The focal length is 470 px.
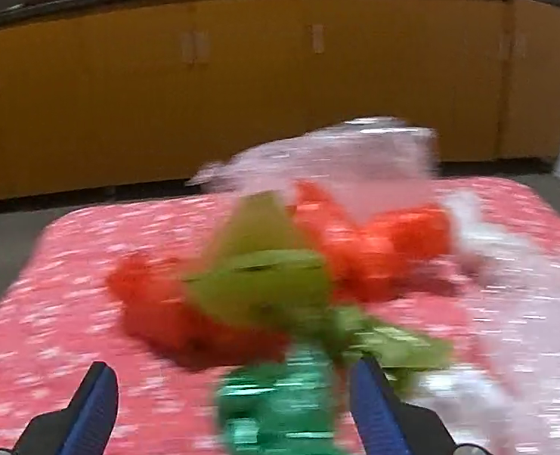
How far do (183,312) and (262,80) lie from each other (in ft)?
4.592

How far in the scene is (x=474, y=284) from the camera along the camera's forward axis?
13.72 inches

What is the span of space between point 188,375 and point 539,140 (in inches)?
77.51

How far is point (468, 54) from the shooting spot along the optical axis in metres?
1.568

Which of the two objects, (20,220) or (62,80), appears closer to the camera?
(62,80)

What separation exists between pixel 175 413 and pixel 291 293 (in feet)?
0.312

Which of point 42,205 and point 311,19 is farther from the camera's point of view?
point 42,205

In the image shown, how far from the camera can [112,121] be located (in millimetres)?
1533

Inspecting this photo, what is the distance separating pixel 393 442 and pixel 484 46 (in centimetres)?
181.0

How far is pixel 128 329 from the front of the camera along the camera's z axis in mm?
308

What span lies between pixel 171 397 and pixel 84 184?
5.077 ft

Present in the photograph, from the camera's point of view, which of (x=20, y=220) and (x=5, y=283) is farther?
(x=20, y=220)

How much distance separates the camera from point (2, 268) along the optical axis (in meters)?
1.312

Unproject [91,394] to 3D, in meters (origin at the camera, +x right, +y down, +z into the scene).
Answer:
(-0.042, 0.037, 0.093)

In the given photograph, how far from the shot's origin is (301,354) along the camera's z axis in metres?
0.210

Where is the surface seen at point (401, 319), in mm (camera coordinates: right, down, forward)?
(86, 63, 313)

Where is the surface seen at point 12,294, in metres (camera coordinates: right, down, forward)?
(-0.225, 0.055, 0.344)

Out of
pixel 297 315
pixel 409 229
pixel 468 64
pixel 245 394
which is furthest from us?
pixel 468 64

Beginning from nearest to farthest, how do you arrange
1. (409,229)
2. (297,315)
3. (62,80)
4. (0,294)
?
(297,315) → (409,229) → (0,294) → (62,80)

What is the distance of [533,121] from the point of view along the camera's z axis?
5.657 feet

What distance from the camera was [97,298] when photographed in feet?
1.118

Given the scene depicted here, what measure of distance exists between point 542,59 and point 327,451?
1.934 m

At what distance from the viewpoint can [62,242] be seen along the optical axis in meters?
0.422
